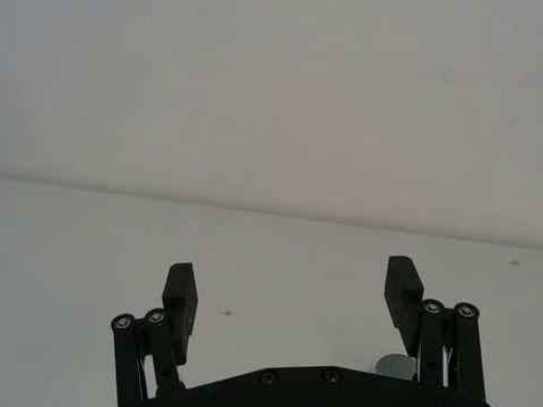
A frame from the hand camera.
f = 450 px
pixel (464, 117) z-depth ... 14.8 inches
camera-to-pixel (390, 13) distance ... 13.8 inches
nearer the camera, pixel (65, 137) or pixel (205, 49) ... Pixel (205, 49)
